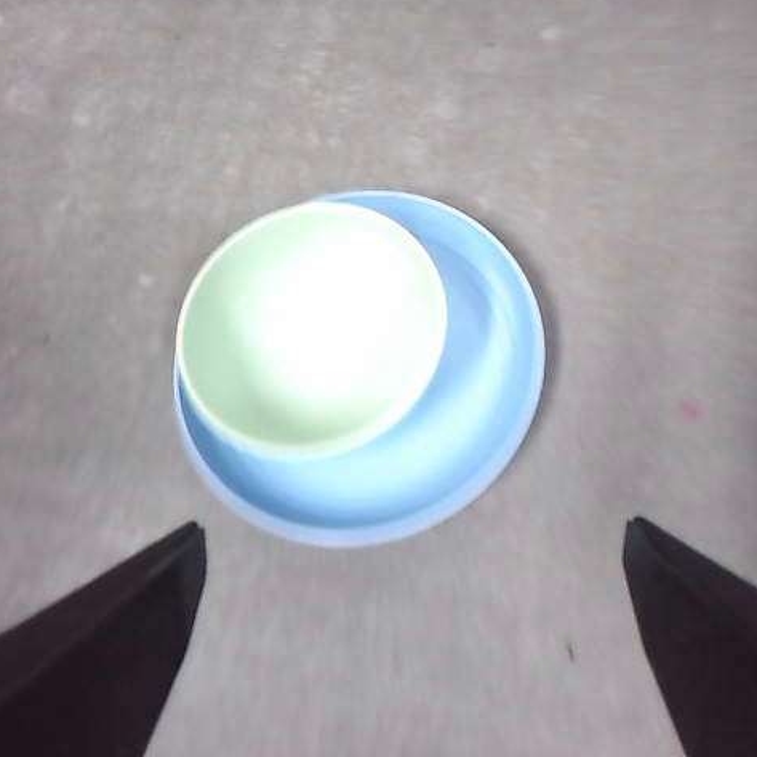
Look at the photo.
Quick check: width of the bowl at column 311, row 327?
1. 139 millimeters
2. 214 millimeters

1.

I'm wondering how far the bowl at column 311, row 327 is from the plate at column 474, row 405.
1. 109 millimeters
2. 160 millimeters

1.

